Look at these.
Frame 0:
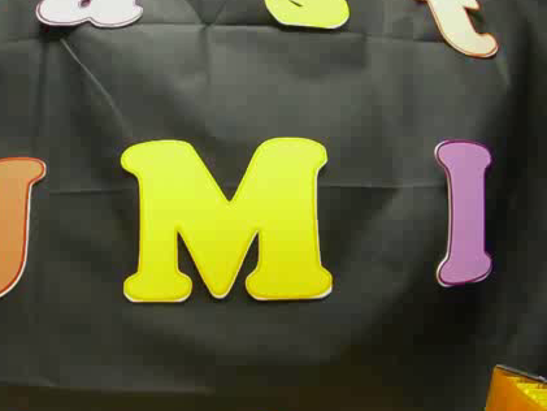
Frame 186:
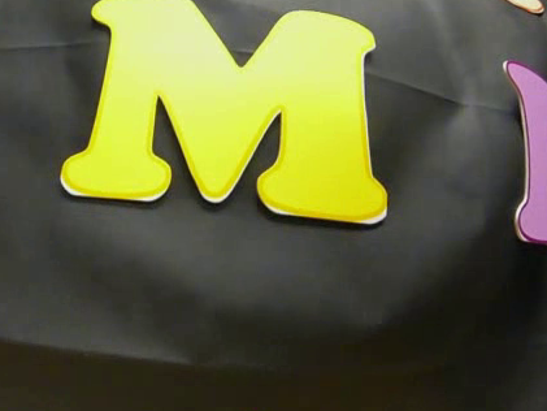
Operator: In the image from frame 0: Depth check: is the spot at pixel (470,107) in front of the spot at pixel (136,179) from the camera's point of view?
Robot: no
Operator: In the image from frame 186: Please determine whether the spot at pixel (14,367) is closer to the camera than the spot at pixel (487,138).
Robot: yes
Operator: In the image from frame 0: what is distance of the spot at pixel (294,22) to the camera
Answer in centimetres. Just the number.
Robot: 78.5
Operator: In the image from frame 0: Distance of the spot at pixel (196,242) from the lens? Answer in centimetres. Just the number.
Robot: 65.5
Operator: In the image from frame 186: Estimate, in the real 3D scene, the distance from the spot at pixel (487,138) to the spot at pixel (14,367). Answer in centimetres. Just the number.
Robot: 65.5
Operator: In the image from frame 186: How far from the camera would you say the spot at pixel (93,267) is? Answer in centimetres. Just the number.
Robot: 34.8
